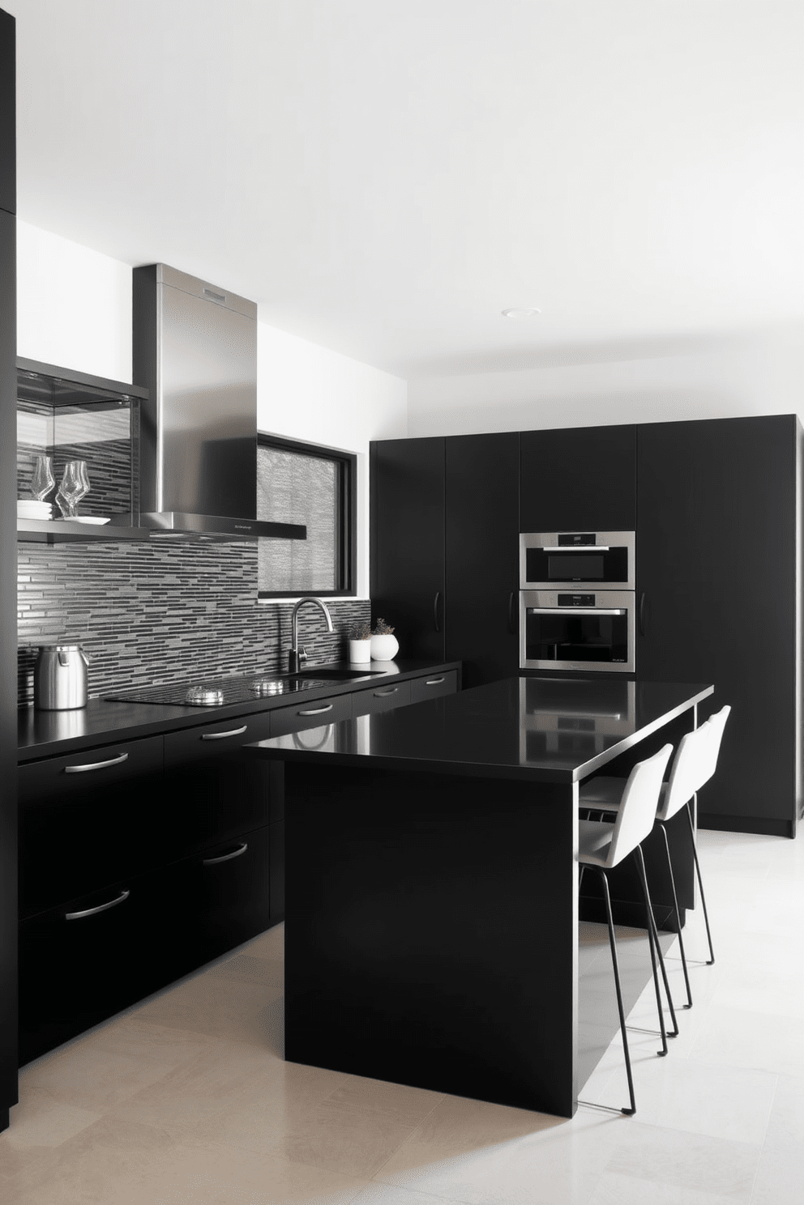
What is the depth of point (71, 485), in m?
3.430
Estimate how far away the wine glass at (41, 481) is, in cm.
329.3
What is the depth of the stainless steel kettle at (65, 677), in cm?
347.9
